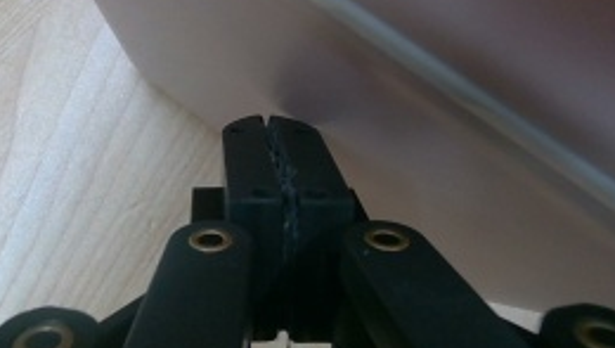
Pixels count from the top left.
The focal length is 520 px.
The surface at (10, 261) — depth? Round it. The camera is 6in from the surface at (10, 261).
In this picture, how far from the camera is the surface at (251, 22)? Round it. It's about 3in away.
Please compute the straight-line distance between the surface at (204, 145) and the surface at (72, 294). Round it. 3in or so.
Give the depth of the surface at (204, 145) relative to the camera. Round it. It's 7in away.
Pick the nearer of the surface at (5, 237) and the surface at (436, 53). The surface at (436, 53) is closer to the camera.
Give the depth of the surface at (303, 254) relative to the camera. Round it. Somewhere near 3in.
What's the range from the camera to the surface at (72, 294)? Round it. 6in or so.
